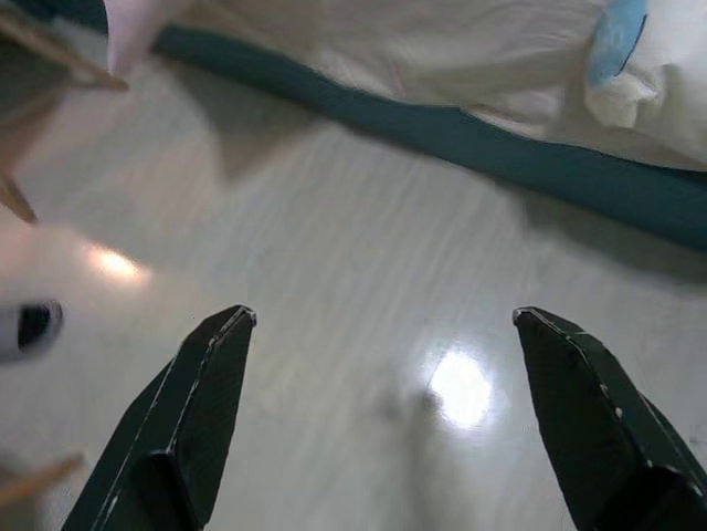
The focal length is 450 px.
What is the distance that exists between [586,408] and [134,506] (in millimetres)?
75

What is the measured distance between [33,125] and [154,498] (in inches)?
44.46

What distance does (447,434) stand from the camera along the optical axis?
0.572m

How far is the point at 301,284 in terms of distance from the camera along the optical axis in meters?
0.672

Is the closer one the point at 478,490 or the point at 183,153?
the point at 478,490

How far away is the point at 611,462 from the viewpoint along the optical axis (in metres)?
0.072

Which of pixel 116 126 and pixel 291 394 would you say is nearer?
pixel 291 394

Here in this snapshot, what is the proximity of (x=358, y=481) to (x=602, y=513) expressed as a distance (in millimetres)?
546

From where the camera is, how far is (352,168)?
2.426ft

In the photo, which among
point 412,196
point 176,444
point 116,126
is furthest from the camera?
point 116,126

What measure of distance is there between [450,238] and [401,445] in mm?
295

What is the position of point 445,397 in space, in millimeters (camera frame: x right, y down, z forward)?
(116, 174, 588)

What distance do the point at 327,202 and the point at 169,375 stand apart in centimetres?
65.2

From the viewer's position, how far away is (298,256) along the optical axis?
69.0 centimetres

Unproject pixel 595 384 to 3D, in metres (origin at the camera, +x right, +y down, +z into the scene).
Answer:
(0.041, 0.021, 0.078)

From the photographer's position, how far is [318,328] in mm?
644

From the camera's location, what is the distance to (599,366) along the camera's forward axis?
80 millimetres

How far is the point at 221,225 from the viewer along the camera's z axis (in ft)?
2.464

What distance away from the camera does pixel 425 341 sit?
2.025 feet

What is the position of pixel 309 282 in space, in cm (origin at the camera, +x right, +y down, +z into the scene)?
(-6.9, 2.7, 67.0)

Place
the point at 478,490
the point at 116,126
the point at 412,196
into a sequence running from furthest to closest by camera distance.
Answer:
the point at 116,126 → the point at 412,196 → the point at 478,490

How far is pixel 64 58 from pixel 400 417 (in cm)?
89.9

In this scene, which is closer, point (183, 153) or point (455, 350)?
point (455, 350)
